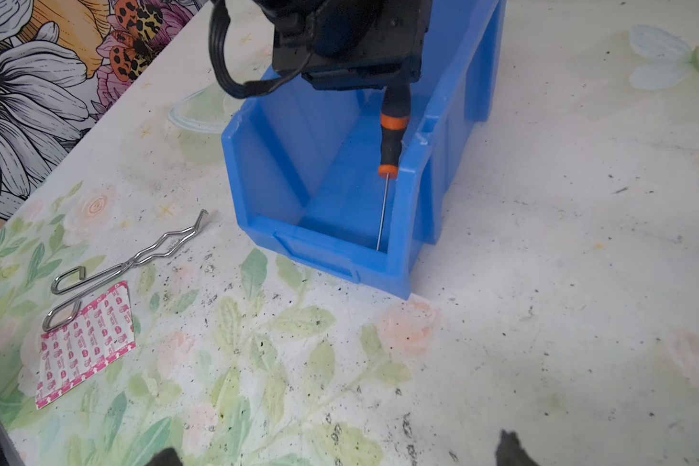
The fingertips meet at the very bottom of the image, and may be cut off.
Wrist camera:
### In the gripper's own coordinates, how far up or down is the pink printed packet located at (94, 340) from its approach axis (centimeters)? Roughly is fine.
down 13cm

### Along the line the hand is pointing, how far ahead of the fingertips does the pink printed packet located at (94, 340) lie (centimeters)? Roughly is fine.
about 22cm

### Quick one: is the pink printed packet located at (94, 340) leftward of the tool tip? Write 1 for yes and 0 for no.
1

